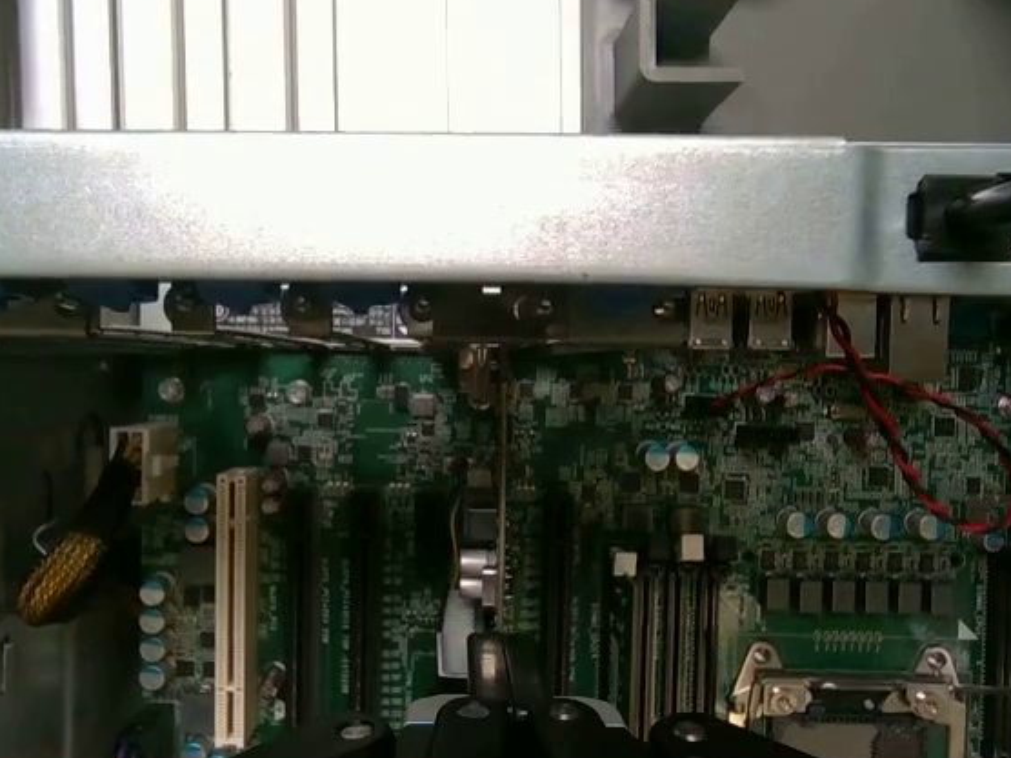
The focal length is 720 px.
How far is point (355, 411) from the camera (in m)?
0.233
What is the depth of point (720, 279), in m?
0.080
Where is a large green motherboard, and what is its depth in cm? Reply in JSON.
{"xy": [695, 551], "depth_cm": 21.3}
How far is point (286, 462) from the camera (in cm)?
23.4
